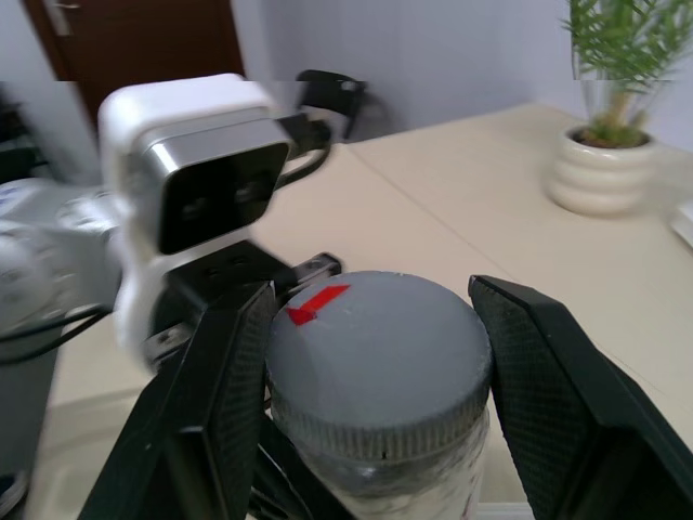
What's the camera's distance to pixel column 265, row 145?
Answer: 11.4 cm
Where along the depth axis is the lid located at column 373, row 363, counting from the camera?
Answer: 8.2 cm
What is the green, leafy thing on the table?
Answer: It is a plant in a white pot.
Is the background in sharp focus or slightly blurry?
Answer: Slightly blurry
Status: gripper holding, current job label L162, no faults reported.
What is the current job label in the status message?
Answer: L162
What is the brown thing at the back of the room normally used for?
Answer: Entering or leaving the room
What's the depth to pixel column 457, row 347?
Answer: 8.4 cm
